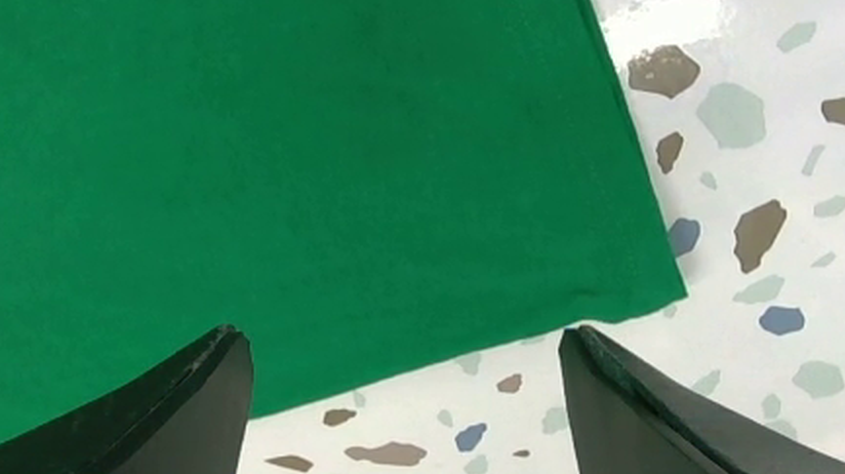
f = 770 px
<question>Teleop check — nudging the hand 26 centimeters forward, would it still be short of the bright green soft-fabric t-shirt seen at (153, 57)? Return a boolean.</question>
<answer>False</answer>
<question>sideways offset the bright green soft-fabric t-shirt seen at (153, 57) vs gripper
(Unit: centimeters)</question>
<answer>With respect to the gripper tips, the lateral displacement of the bright green soft-fabric t-shirt seen at (153, 57) is 7.7 centimeters to the left.</answer>
